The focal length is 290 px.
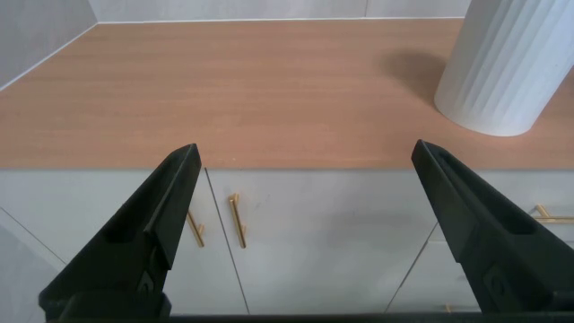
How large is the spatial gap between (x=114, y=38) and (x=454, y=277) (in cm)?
108.3

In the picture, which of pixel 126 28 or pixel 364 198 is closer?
pixel 364 198

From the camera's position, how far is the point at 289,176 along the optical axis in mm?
434

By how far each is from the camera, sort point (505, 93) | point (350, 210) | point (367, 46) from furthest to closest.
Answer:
point (367, 46) → point (350, 210) → point (505, 93)

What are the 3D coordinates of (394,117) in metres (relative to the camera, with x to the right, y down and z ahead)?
(0.181, -0.075, 0.479)

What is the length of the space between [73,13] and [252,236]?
75.4 cm

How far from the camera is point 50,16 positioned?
2.287 ft

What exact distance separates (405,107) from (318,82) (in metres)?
0.170

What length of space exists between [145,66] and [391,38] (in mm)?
596

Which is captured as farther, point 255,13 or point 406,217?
point 255,13

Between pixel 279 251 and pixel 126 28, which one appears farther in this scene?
pixel 126 28

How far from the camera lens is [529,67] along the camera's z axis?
366 millimetres

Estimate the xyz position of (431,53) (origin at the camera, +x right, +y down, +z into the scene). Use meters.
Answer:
(0.339, -0.254, 0.665)

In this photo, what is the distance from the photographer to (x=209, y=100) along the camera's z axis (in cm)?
52.3

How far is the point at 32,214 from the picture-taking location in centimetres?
51.0

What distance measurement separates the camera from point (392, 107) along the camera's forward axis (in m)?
0.501

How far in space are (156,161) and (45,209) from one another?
26.0 cm

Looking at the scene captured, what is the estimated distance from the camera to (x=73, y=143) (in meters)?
0.445

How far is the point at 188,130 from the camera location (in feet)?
1.513

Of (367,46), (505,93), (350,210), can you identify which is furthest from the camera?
(367,46)

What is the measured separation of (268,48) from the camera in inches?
27.44

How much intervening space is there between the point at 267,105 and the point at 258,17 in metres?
0.463

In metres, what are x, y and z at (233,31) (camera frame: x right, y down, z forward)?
(-0.137, -0.354, 0.782)
